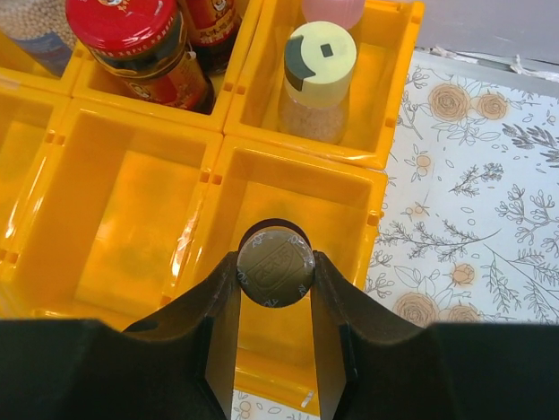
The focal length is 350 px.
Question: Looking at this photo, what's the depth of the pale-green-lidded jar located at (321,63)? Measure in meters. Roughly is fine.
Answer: The pale-green-lidded jar located at (321,63) sits about 0.23 meters away.

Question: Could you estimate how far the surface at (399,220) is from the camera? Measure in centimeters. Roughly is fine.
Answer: The depth is 32 centimeters.

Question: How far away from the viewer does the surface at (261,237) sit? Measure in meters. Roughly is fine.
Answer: Maybe 0.12 meters.

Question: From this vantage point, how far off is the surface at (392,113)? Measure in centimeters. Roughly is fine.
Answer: The camera is 25 centimeters from the surface at (392,113).

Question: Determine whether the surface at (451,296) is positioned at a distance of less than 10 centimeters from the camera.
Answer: No

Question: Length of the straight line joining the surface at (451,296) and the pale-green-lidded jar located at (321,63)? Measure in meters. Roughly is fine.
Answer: It comes to 0.22 meters.

